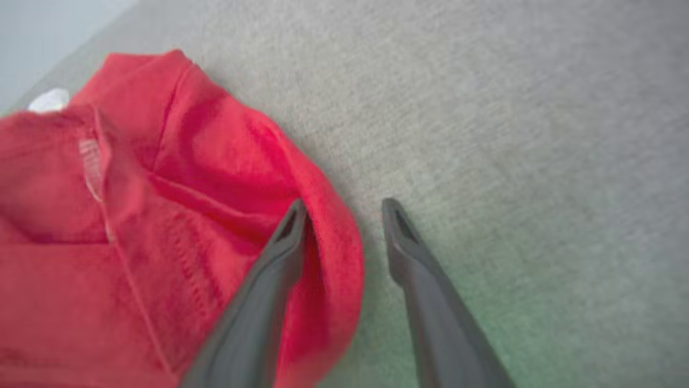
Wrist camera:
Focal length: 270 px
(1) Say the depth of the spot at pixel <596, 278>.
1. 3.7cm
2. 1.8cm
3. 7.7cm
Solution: 3.
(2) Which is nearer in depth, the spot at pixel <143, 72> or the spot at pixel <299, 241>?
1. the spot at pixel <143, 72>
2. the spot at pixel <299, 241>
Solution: 2.
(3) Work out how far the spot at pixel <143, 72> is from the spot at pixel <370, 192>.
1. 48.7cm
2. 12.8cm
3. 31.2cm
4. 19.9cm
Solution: 2.
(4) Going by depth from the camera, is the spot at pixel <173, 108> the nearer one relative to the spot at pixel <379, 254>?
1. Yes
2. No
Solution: 2.
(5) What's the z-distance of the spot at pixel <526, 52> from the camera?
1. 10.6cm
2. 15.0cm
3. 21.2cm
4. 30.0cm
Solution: 1.
